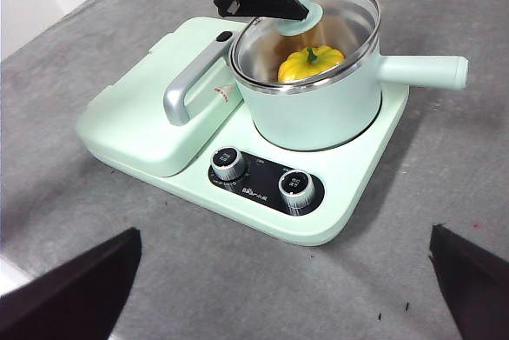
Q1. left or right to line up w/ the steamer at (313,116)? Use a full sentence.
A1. Relative to the gripper, the steamer at (313,116) is on the right.

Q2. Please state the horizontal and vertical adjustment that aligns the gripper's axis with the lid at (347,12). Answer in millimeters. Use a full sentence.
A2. The in-plane displacement from the gripper axis to the lid at (347,12) amounts to 68 millimeters right and 53 millimeters up.

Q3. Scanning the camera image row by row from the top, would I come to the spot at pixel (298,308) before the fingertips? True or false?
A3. False.

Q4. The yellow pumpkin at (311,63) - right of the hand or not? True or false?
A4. True.

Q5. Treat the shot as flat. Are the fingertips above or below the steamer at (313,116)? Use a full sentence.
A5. The fingertips appear below the steamer at (313,116) in the shot.

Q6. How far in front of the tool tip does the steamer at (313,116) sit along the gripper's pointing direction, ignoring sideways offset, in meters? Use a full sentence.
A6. The along-axis distance from the fingertips to the steamer at (313,116) works out to 0.261 meters.

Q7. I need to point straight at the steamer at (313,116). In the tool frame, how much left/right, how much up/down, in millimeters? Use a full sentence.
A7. To line the gripper up with the steamer at (313,116) in its own frame, it should move 27 millimeters right and 39 millimeters down.

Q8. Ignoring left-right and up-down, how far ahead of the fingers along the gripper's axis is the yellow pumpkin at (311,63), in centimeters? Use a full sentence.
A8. Measured along the approach axis, the fingertips are short of the yellow pumpkin at (311,63) by 33.3 centimeters.

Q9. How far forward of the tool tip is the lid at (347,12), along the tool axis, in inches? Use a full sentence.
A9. Measured along the approach axis, the fingertips are short of the lid at (347,12) by 13.5 inches.

